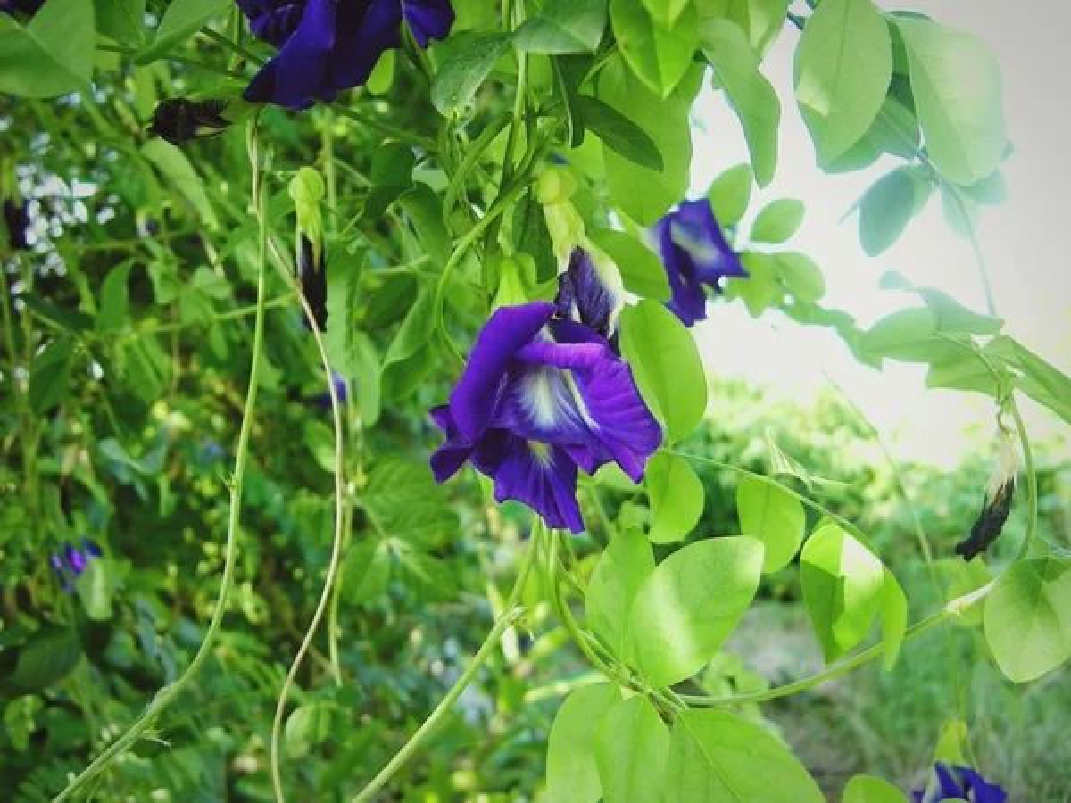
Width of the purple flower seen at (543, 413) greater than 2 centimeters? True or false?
true
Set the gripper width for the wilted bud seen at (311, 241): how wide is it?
About 0.7 centimeters.
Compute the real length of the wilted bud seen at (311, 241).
I'd guess 4.7 centimeters.
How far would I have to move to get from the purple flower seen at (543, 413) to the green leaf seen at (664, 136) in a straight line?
Straight line: 7.2 centimeters.
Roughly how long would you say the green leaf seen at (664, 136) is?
About 5.1 centimeters, I think.
